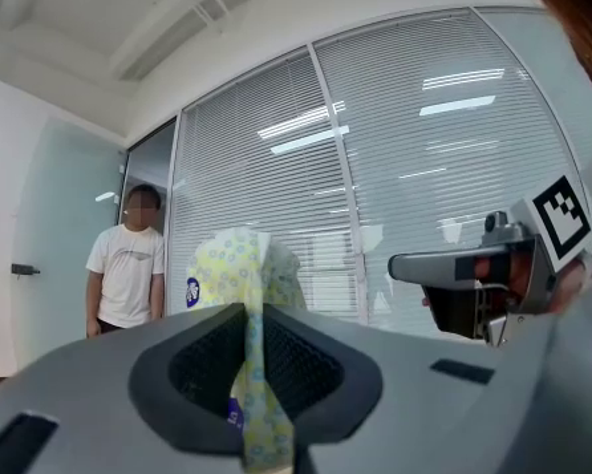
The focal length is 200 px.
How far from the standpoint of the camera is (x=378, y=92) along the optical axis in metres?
0.805

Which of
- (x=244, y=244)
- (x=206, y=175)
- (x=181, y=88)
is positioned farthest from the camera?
(x=181, y=88)

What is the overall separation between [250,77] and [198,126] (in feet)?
1.687

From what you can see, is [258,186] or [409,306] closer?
[409,306]

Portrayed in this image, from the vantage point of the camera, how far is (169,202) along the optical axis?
1.155 metres

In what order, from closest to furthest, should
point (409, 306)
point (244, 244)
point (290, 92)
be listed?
point (244, 244) → point (409, 306) → point (290, 92)

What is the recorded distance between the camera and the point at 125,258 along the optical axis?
2.955 feet

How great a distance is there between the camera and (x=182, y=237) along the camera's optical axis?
110.7cm

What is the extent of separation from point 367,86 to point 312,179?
552 millimetres

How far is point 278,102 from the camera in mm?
980

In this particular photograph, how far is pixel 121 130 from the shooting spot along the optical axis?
1.524 m

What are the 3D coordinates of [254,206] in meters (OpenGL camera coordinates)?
(-0.205, 0.151, -0.968)

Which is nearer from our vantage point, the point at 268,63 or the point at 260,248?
the point at 260,248

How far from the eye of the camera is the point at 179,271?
3.552 feet

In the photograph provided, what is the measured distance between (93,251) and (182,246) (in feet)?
1.848

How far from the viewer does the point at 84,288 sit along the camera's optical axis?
43.58 inches

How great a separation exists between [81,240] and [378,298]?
2130mm

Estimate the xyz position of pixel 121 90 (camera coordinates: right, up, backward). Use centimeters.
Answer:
(-207.5, 178.6, -145.2)

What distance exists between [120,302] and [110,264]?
0.226 meters

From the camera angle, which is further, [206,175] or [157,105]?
[157,105]

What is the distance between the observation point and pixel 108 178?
132.7 cm

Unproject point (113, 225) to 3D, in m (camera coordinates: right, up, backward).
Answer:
(-1.701, 0.062, -1.400)

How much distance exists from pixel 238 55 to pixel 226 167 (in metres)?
0.971
